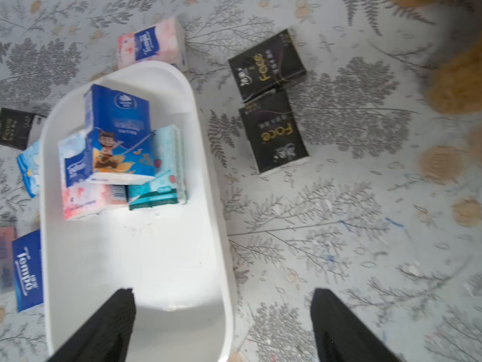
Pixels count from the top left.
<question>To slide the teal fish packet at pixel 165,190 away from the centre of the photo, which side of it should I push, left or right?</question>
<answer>right</answer>
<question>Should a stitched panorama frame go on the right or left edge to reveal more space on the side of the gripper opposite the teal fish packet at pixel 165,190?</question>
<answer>right</answer>
